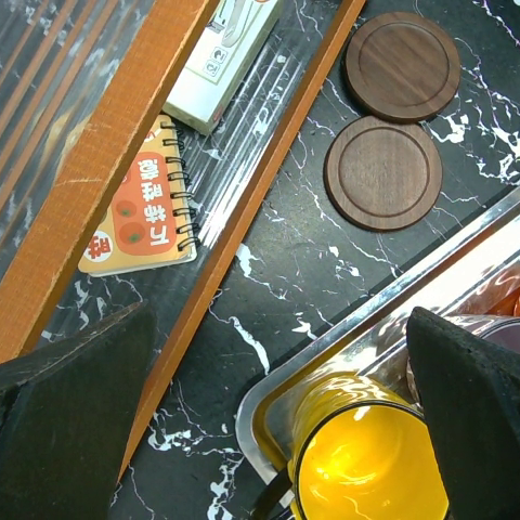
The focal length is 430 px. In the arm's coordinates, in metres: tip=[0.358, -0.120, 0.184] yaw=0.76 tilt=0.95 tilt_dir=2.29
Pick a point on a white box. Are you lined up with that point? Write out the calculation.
White box: at (237, 31)
Where the gripper would land if it went straight down: (268, 306)
Offset right in the picture ≈ -0.024 m
Offset up in the picture ≈ 0.184 m
Picture right, in the arm's axes = (cos(yaw), sin(yaw)) = (cos(0.76), sin(0.76)) = (0.725, 0.689)
Picture up, in the arm's axes = (-sin(yaw), cos(yaw)) = (-0.689, 0.725)
Move = offset right × picture right + offset up × picture up = -0.024 × (0.725, 0.689) + 0.184 × (-0.689, 0.725) = (-0.144, 0.117) m
Goal = tip + move = (0.358, -0.120) + (-0.144, 0.117) = (0.214, -0.003) m
Distance to move = √((-0.144)² + 0.117²) = 0.186 m
Lined up (within 0.02 m)? 0.186 ≥ 0.02, so no
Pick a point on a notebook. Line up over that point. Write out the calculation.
Notebook: at (147, 230)
Where the gripper would land if it went straight down: (268, 306)
Offset right in the picture ≈ -0.086 m
Offset up in the picture ≈ 0.054 m
Picture right, in the arm's axes = (cos(yaw), sin(yaw)) = (cos(0.76), sin(0.76)) = (0.725, 0.689)
Picture up, in the arm's axes = (-sin(yaw), cos(yaw)) = (-0.689, 0.725)
Move = offset right × picture right + offset up × picture up = -0.086 × (0.725, 0.689) + 0.054 × (-0.689, 0.725) = (-0.100, -0.020) m
Goal = tip + move = (0.358, -0.120) + (-0.100, -0.020) = (0.258, -0.140) m
Distance to move = √((-0.100)² + (-0.020)²) = 0.102 m
Already lined up (within 0.02 m)? 0.102 ≥ 0.02, so no
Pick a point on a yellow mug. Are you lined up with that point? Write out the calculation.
Yellow mug: at (362, 463)
Where the gripper would land if it went straight down: (268, 306)
Offset right in the picture ≈ 0.069 m
Offset up in the picture ≈ -0.112 m
Picture right, in the arm's axes = (cos(yaw), sin(yaw)) = (cos(0.76), sin(0.76)) = (0.725, 0.689)
Picture up, in the arm's axes = (-sin(yaw), cos(yaw)) = (-0.689, 0.725)
Move = offset right × picture right + offset up × picture up = 0.069 × (0.725, 0.689) + (-0.112) × (-0.689, 0.725) = (0.127, -0.034) m
Goal = tip + move = (0.358, -0.120) + (0.127, -0.034) = (0.485, -0.154) m
Distance to move = √(0.127² + (-0.034)²) = 0.131 m
Lined up (within 0.02 m)? 0.131 ≥ 0.02, so no
